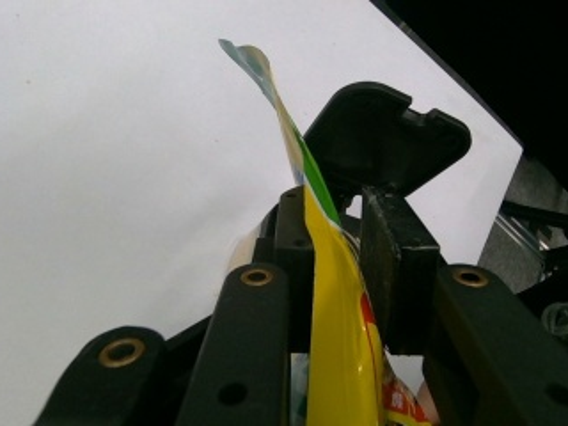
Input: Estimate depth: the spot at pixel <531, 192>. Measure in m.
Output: 1.426 m
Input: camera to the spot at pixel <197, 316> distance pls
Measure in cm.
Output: 26.1 cm
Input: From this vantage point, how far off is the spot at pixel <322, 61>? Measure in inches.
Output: 14.7 in
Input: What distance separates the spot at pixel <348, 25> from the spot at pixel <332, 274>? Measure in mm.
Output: 387 mm
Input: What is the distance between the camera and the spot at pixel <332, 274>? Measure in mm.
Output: 84 mm
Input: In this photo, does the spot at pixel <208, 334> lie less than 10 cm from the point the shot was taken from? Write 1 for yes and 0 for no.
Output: 1
